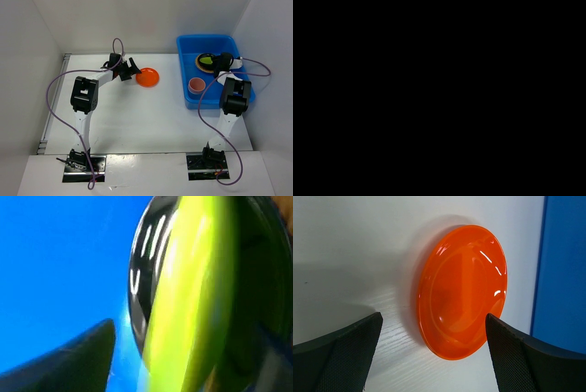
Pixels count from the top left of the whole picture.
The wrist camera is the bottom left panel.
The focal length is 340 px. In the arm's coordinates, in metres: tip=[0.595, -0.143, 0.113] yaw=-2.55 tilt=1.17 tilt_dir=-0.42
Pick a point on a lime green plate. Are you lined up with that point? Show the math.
Lime green plate: pixel (187, 311)
Going straight down, the gripper lands at: (181, 326)
Offset right in the image: about 0.020 m
Offset up in the image: about 0.008 m
Image right, in the arm's axes = (cos(yaw), sin(yaw)) = (cos(-2.55), sin(-2.55)) = (-0.830, -0.558)
Image up, in the arm's axes = (-sin(yaw), cos(yaw)) = (0.558, -0.830)
Move = offset right * image right + offset up * image up = 0.020 * (-0.830, -0.558) + 0.008 * (0.558, -0.830) = (-0.012, -0.018) m
New position = tip + move = (0.595, -0.143) + (-0.012, -0.018) = (0.583, -0.161) m
Distance to move = sqrt((-0.012)^2 + (-0.018)^2) = 0.022 m
Lined up (within 0.02 m)? 0.022 >= 0.02, so no
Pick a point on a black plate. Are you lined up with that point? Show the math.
Black plate: pixel (261, 294)
Going straight down, the gripper lands at: (181, 326)
Offset right in the image: about 0.024 m
Offset up in the image: about 0.014 m
Image right, in the arm's axes = (cos(yaw), sin(yaw)) = (cos(-2.55), sin(-2.55)) = (-0.830, -0.558)
Image up, in the arm's axes = (-sin(yaw), cos(yaw)) = (0.558, -0.830)
Move = offset right * image right + offset up * image up = 0.024 * (-0.830, -0.558) + 0.014 * (0.558, -0.830) = (-0.012, -0.025) m
New position = tip + move = (0.595, -0.143) + (-0.012, -0.025) = (0.583, -0.168) m
Distance to move = sqrt((-0.012)^2 + (-0.025)^2) = 0.028 m
Lined up (within 0.02 m)? 0.028 >= 0.02, so no
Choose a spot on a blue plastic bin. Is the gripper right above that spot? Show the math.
Blue plastic bin: pixel (39, 207)
Going straight down, the gripper lands at: (181, 326)
Offset right in the image: about -0.136 m
Offset up in the image: about 0.075 m
Image right, in the arm's axes = (cos(yaw), sin(yaw)) = (cos(-2.55), sin(-2.55)) = (-0.830, -0.558)
Image up, in the arm's axes = (-sin(yaw), cos(yaw)) = (0.558, -0.830)
Move = offset right * image right + offset up * image up = -0.136 * (-0.830, -0.558) + 0.075 * (0.558, -0.830) = (0.155, 0.014) m
New position = tip + move = (0.595, -0.143) + (0.155, 0.014) = (0.750, -0.129) m
Distance to move = sqrt(0.155^2 + 0.014^2) = 0.156 m
Lined up (within 0.02 m)? 0.156 >= 0.02, so no
